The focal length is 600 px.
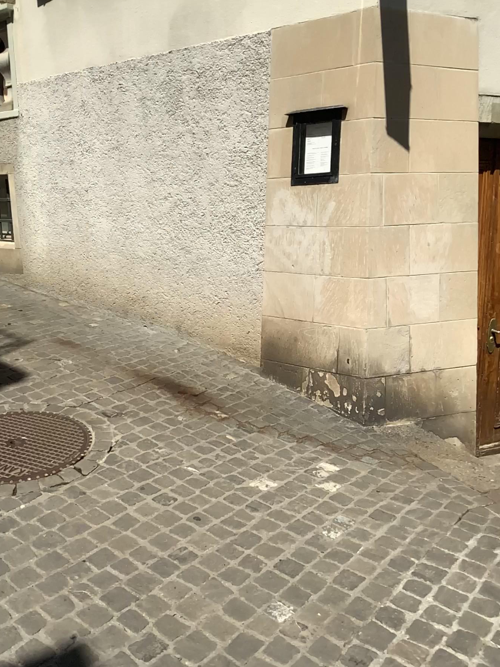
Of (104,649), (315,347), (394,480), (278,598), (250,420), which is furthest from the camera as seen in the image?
(315,347)

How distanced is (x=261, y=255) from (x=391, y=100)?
1.24 m

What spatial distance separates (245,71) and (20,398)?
2500 mm

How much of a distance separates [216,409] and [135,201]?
2.01 metres

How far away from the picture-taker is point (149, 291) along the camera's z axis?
481cm

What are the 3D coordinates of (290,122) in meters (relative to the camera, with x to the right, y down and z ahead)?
(0.25, -1.31, 3.72)

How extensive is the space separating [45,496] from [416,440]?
2.06 metres

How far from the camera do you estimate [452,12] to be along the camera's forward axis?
3538mm

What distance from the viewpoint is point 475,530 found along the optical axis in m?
2.48

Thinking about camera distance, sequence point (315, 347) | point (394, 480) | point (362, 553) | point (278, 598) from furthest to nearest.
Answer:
point (315, 347)
point (394, 480)
point (362, 553)
point (278, 598)

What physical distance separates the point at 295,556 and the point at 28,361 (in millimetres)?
2549

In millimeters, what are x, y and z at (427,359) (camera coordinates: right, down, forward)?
(1113, 159, 3774)

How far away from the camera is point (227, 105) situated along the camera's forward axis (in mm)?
4048

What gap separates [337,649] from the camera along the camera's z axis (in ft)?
5.96

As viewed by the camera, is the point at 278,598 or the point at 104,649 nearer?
the point at 104,649

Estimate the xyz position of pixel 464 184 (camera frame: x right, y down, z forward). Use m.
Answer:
(1.32, -0.92, 3.71)

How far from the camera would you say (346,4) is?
345cm

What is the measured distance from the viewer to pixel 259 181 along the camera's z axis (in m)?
4.01

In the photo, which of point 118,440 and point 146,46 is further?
point 146,46

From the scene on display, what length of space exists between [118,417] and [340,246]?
1658 mm

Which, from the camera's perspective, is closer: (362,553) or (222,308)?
(362,553)

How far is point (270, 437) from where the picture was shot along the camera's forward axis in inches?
130

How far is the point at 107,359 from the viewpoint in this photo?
165 inches
